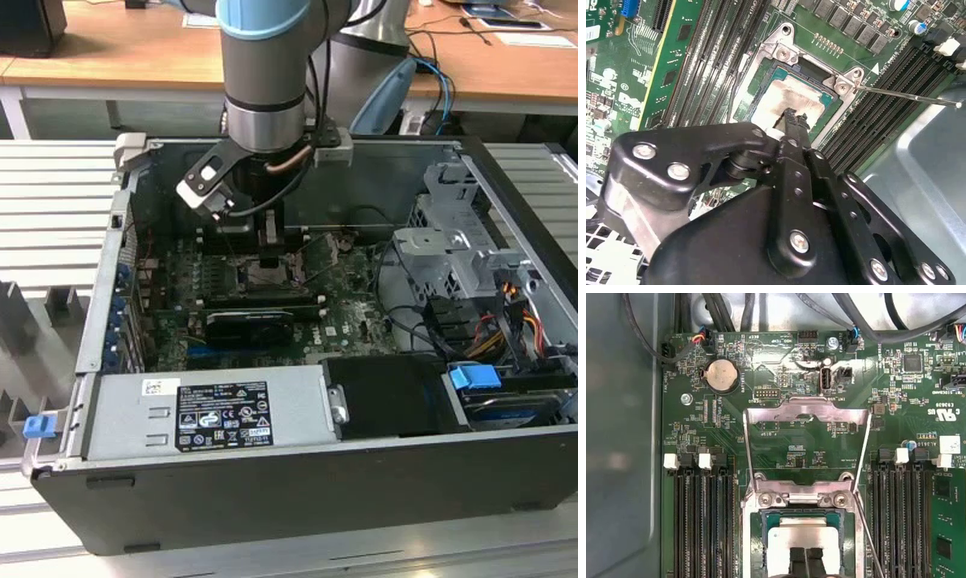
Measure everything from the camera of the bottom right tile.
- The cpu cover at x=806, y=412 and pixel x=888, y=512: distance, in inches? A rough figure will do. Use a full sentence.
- The distance separating the cpu cover at x=806, y=412 and pixel x=888, y=512 is roughly 3 in.
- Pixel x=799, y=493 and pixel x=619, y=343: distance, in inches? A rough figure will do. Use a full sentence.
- The distance separating pixel x=799, y=493 and pixel x=619, y=343 is roughly 5 in.
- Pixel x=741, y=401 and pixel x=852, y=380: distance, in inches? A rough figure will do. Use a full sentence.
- The distance separating pixel x=741, y=401 and pixel x=852, y=380 is roughly 3 in.
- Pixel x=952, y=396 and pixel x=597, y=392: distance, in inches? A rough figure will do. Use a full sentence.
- The distance separating pixel x=952, y=396 and pixel x=597, y=392 is roughly 8 in.
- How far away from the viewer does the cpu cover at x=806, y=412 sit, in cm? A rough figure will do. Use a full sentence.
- Relative to the camera, the cpu cover at x=806, y=412 sits at a depth of 18 cm.
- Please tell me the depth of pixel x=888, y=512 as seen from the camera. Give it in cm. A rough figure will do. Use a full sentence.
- Pixel x=888, y=512 lies at roughly 18 cm from the camera.
